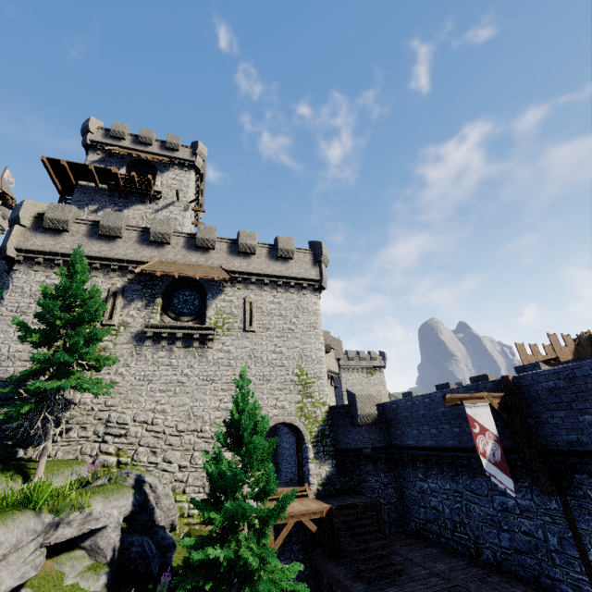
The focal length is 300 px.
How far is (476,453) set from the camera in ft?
42.7

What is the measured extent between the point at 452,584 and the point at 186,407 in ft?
46.9

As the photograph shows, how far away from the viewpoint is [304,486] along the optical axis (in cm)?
1723

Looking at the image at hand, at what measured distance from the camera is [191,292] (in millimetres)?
21047

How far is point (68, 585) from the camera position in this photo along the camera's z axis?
8.39 metres

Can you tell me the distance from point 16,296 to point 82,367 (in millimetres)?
7437

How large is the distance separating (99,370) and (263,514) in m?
11.0

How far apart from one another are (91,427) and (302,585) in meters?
12.5

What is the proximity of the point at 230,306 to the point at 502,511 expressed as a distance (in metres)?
17.5

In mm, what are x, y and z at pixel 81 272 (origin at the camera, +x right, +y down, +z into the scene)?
(-10603, -1168, 14656)

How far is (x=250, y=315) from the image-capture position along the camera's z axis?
20.7 meters

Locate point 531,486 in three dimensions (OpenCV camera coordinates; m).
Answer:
(8.88, 7.17, 11.16)

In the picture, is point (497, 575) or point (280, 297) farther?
point (280, 297)

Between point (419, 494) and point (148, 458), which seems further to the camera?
point (419, 494)

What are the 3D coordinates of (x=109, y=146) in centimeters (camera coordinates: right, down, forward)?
(-1840, -1475, 2922)

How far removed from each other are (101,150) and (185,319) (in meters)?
21.9

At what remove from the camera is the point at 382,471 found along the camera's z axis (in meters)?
18.2

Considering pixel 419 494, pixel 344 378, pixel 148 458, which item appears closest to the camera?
pixel 148 458

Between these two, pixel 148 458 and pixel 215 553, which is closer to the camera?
pixel 215 553

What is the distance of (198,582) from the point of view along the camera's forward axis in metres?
8.51

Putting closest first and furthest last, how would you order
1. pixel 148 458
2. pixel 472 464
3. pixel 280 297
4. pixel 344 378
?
1. pixel 472 464
2. pixel 148 458
3. pixel 280 297
4. pixel 344 378

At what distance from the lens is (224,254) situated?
855 inches

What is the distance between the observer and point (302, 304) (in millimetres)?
22422
